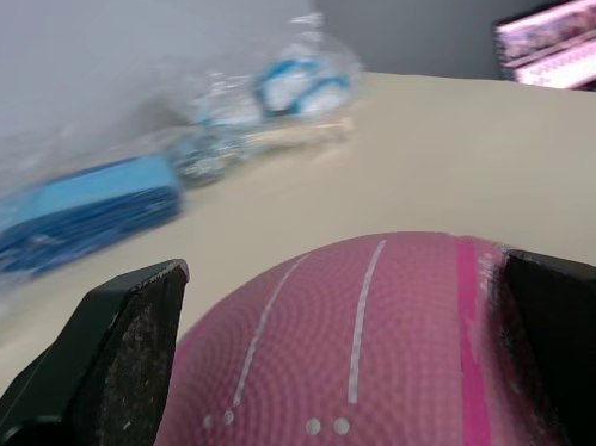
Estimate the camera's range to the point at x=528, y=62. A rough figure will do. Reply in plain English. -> Depth: 834 mm.
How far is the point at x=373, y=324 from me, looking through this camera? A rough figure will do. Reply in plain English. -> Somewhere near 89 mm.
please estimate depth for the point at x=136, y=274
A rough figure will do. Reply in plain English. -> 90 mm or so.
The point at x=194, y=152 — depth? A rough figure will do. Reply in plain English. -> Somewhere near 534 mm.
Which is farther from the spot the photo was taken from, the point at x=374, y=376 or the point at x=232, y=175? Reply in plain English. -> The point at x=232, y=175, I'd say.
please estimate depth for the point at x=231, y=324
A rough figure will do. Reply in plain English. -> The depth is 105 mm.
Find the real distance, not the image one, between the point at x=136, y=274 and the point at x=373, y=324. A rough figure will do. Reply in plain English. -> That's roughly 46 mm.
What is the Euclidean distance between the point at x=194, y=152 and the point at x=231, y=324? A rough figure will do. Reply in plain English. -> I'd say 453 mm.
